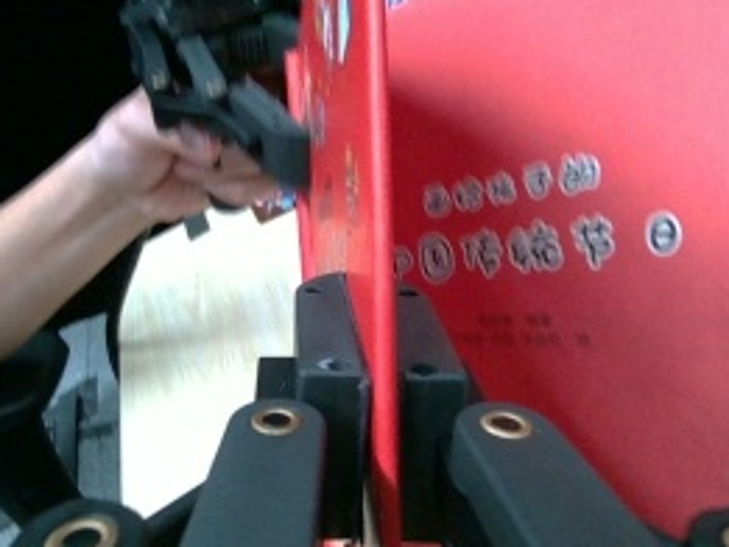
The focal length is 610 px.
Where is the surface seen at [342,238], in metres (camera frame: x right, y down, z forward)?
(-0.005, -0.007, 0.118)

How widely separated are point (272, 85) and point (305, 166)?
0.307ft

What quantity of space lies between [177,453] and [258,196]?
16.3 cm

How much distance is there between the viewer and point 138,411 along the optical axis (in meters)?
0.389

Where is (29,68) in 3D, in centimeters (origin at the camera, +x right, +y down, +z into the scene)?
(-53.0, -32.6, 90.3)

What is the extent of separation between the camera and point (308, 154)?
195mm

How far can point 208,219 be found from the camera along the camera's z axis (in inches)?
21.13

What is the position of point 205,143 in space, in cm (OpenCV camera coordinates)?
(-7.5, -6.1, 27.7)

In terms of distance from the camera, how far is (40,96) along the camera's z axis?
36.70 inches

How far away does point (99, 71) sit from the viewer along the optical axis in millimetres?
940

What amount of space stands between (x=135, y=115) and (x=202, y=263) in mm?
212

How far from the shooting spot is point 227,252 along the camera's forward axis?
485 mm

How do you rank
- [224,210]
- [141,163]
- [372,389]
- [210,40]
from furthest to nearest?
[224,210]
[141,163]
[210,40]
[372,389]

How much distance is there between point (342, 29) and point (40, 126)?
1.039 meters

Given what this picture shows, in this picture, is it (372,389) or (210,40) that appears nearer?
(372,389)

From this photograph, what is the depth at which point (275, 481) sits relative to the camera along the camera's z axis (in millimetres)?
60

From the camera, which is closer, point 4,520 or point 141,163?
point 141,163

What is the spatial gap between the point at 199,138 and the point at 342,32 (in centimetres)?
18.9

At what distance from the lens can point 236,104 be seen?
22.1 cm

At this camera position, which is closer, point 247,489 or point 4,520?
point 247,489

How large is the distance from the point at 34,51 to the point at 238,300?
71.9cm

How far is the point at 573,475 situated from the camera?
6.4 centimetres

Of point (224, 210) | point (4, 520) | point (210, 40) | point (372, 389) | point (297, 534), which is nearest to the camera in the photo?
point (297, 534)
